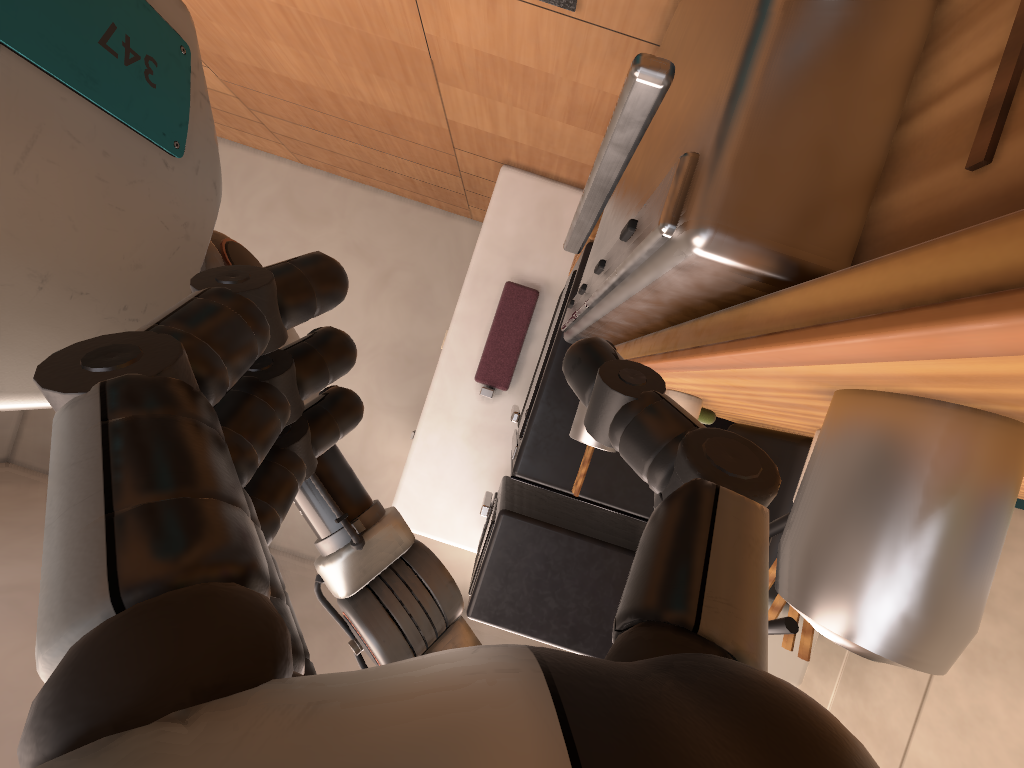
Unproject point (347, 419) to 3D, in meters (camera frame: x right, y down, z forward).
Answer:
(-0.053, 0.012, 0.133)

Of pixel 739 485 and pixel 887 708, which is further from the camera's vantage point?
pixel 887 708

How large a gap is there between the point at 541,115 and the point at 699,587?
1.822 m

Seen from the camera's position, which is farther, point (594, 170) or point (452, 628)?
point (594, 170)

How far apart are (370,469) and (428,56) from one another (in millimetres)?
2395

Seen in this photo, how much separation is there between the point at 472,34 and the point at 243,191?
2402 mm

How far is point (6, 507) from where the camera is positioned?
96.45 inches

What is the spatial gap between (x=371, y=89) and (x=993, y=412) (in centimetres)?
214.2

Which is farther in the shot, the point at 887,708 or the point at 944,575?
the point at 887,708

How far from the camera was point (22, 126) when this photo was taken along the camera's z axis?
19.2 cm

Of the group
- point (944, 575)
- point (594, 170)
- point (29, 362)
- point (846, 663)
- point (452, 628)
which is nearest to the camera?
point (29, 362)

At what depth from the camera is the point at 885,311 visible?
218mm

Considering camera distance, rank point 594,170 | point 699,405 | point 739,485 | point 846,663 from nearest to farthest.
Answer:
point 739,485 → point 594,170 → point 699,405 → point 846,663

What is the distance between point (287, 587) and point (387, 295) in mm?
1991

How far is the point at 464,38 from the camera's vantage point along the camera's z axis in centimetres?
130.5

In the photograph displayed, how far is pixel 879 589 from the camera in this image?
1.025 ft

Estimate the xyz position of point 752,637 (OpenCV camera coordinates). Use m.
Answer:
(0.036, 0.038, 0.062)

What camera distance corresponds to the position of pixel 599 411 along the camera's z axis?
11.8 centimetres

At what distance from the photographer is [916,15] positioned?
322mm

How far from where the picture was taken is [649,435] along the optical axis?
103 mm

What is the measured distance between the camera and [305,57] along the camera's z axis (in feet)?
5.470

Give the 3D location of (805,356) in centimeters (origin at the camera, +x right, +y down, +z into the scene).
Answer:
(19.9, -1.9, 27.8)

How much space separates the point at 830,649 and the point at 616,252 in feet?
4.053
